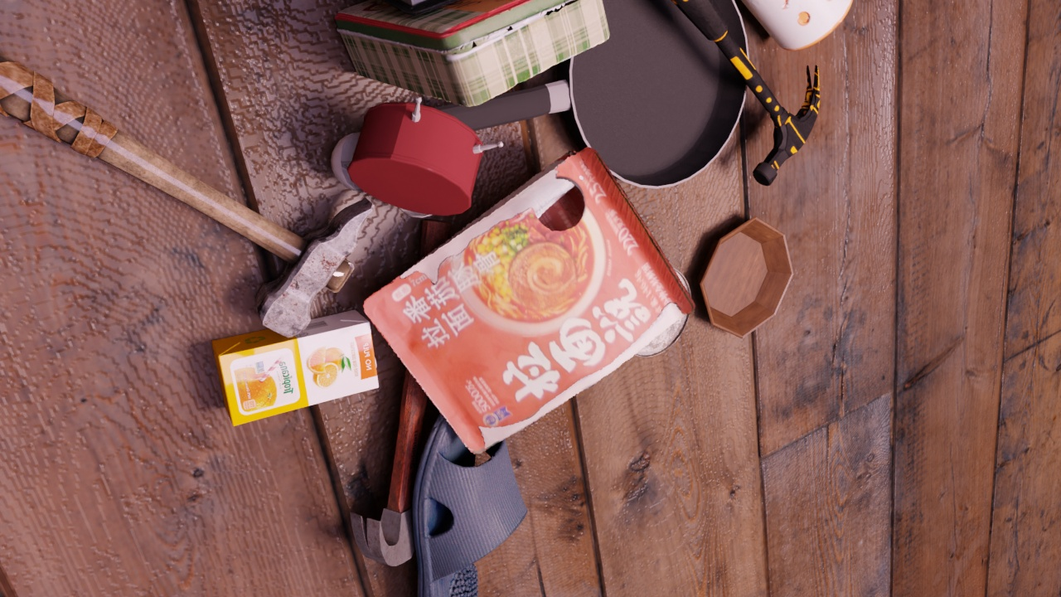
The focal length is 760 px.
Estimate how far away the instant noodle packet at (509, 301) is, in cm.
62.9
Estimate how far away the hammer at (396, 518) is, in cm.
65.6
